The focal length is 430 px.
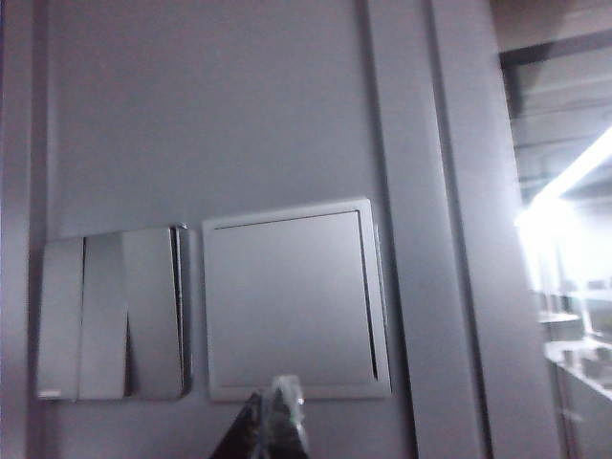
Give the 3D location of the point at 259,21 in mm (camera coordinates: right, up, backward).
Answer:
(-28, 112, -237)

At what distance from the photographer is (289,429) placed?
8.0 centimetres

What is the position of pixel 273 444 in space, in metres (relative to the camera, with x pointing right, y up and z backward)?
(-0.007, -0.038, -0.077)

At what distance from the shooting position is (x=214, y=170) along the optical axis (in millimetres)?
235

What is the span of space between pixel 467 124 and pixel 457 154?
0.01m

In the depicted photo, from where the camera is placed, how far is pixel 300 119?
22.3cm

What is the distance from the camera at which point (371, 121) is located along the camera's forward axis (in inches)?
8.32

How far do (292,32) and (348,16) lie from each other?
31 mm

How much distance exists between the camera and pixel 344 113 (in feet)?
0.71

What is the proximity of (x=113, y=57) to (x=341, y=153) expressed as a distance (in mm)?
159

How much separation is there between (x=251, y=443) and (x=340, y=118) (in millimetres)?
169

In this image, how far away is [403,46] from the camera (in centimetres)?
20.8

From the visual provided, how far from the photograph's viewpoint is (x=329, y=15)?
0.23m

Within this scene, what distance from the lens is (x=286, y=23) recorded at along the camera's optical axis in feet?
0.76
